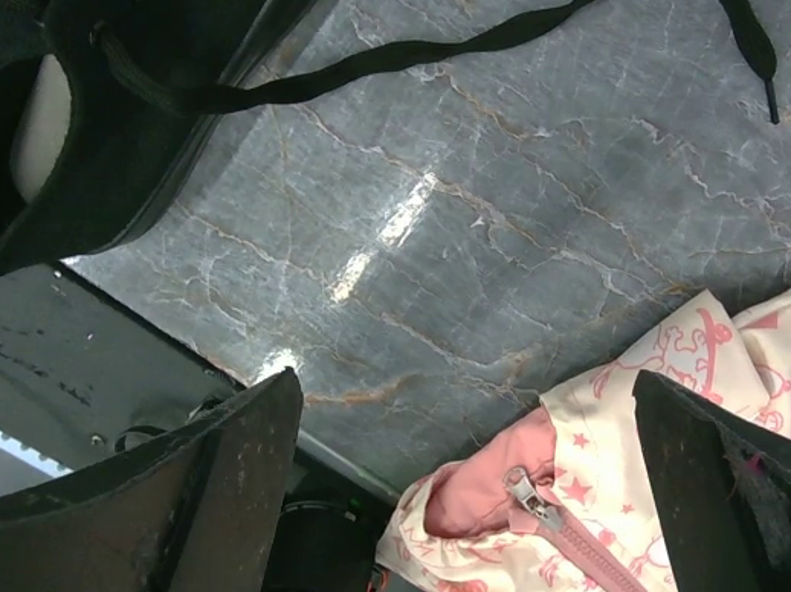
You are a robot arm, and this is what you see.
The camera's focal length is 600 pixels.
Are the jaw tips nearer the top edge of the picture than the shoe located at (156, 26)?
No.

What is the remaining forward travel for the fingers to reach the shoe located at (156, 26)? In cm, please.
The shoe located at (156, 26) is 11.3 centimetres ahead.

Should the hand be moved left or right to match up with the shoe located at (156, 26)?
I'd say left.

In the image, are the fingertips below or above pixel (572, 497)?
The fingertips appear above pixel (572, 497) in the image.

